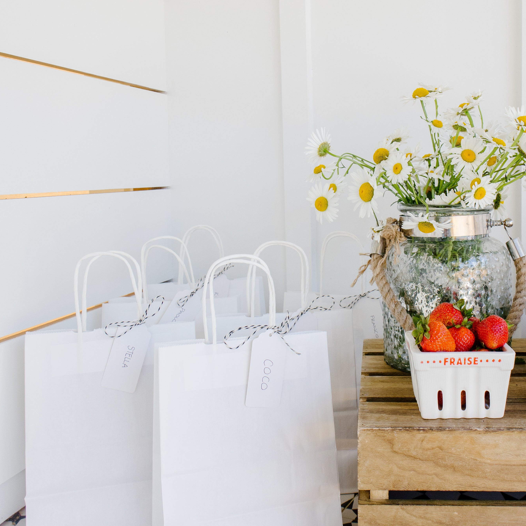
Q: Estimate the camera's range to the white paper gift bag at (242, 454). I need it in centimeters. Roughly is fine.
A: 85 cm
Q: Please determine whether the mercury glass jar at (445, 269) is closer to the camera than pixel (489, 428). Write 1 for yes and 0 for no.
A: 0
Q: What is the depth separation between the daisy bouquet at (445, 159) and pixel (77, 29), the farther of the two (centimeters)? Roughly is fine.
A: 15 cm
